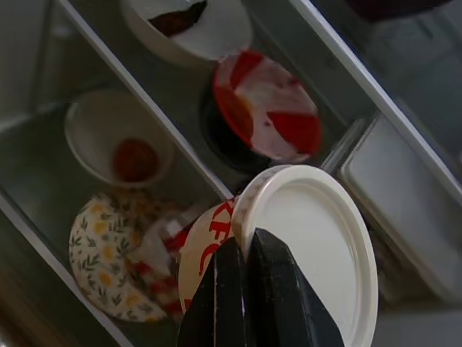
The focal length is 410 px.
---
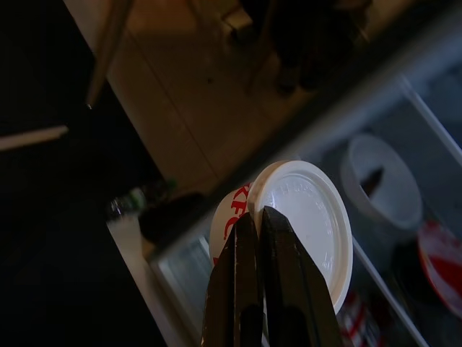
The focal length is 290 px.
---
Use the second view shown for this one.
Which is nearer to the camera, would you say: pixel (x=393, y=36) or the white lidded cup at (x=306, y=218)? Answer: the white lidded cup at (x=306, y=218)
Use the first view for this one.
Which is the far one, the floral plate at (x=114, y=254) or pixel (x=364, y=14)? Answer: the floral plate at (x=114, y=254)
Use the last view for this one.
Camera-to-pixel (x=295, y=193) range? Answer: 5.5 inches
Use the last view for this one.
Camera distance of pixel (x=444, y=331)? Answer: 15.8 inches
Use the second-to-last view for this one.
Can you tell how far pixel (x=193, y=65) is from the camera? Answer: 15.1 inches
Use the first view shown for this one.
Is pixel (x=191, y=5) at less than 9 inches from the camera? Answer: no
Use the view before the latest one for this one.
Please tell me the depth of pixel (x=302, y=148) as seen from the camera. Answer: 16.0 inches
